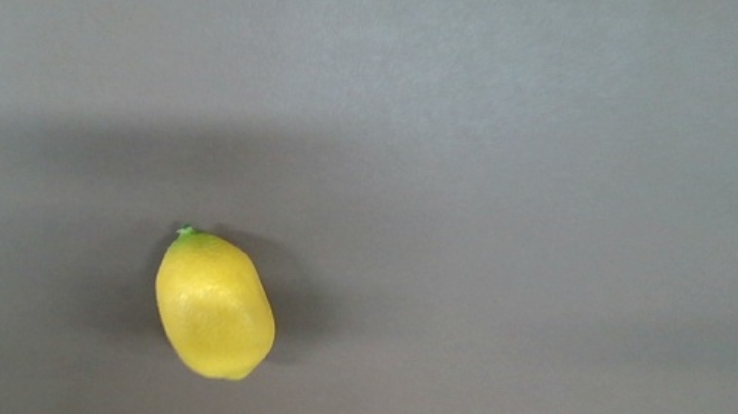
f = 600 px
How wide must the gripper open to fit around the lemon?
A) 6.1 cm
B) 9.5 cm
A)
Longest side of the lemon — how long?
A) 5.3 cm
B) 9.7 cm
B)
